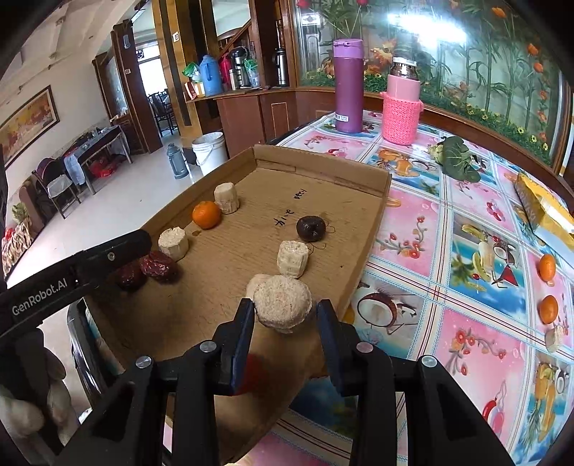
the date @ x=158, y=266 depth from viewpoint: 18 cm
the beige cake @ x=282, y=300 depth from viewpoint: 12 cm
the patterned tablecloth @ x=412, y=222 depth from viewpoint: 22 cm
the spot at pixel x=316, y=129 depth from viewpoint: 43 cm
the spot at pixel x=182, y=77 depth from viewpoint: 136 cm
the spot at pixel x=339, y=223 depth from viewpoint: 22 cm
